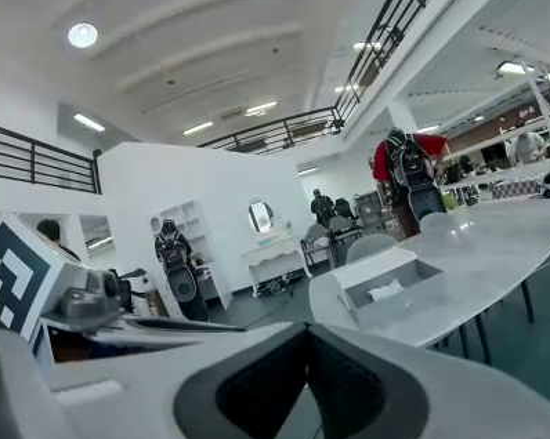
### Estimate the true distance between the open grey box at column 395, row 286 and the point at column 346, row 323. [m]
~0.17 meters.

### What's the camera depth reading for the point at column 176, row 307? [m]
~3.26 meters.

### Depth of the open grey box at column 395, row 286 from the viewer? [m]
~0.48 meters.

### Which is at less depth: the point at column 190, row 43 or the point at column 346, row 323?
The point at column 346, row 323.

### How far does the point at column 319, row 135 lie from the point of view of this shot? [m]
~5.19 meters.

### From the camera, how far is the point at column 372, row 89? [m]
~3.08 meters.

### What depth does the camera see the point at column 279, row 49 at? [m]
~5.20 meters.

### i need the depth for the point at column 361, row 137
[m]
~4.62 meters.

